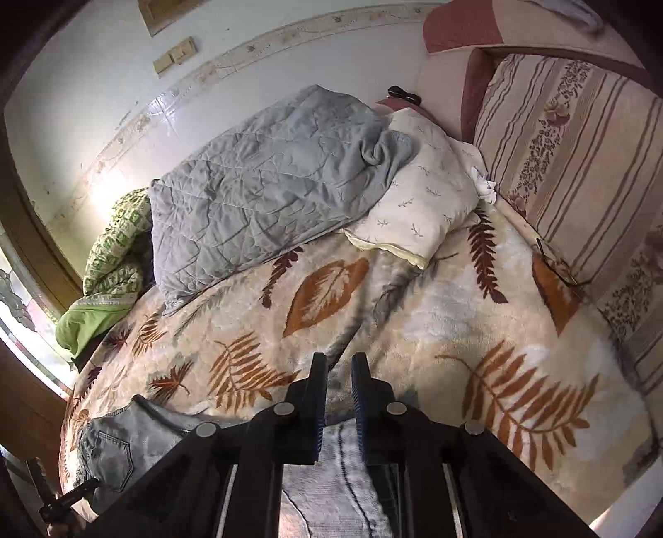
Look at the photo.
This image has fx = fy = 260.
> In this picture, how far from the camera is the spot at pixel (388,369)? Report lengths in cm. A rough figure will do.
26 cm.
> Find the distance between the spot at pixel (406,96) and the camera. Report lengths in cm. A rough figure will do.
57 cm.
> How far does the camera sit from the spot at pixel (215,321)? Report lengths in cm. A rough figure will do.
43 cm.
